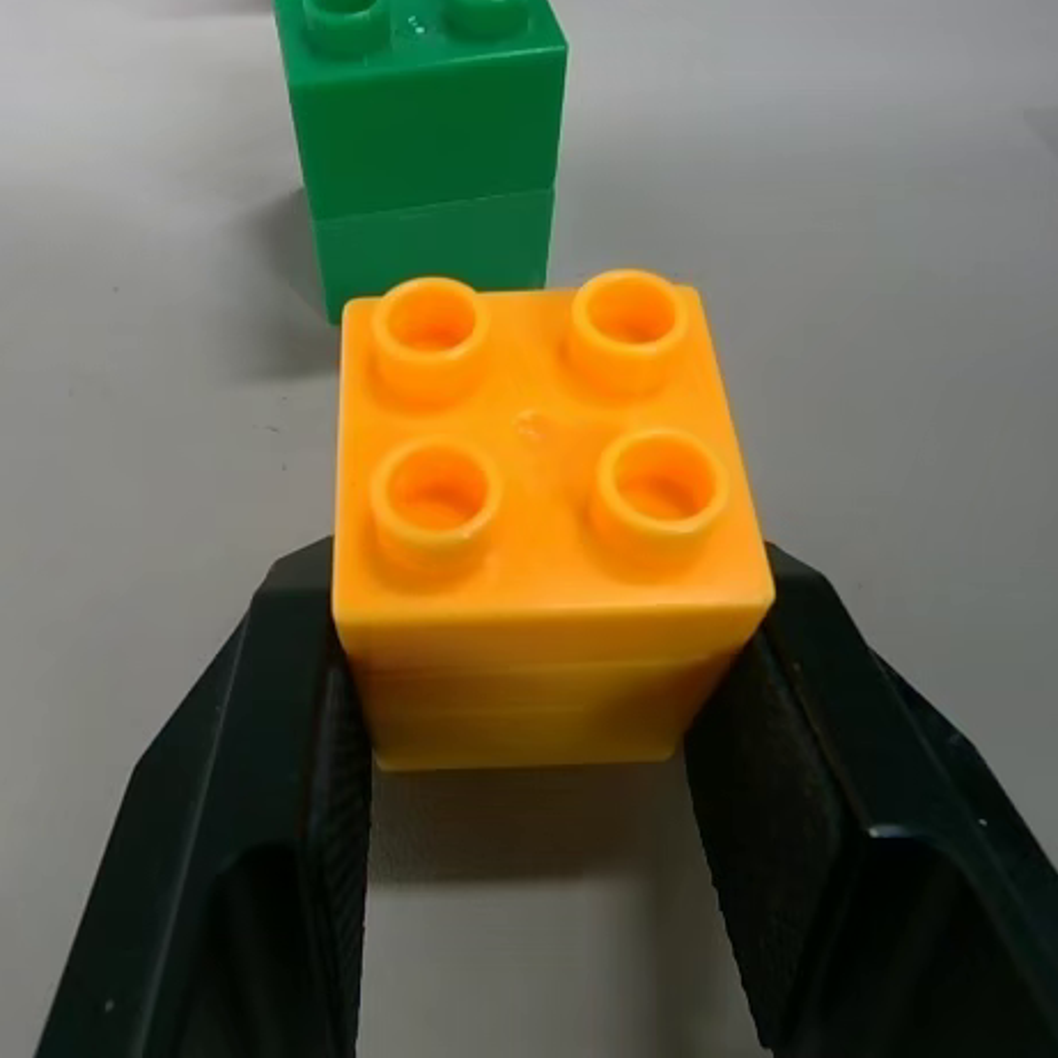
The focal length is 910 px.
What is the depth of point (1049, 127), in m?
0.142
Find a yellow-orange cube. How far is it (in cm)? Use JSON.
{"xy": [542, 519], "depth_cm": 7.0}
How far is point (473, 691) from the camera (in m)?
0.077
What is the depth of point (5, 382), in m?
0.117
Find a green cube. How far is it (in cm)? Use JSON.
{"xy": [423, 118], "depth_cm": 9.8}
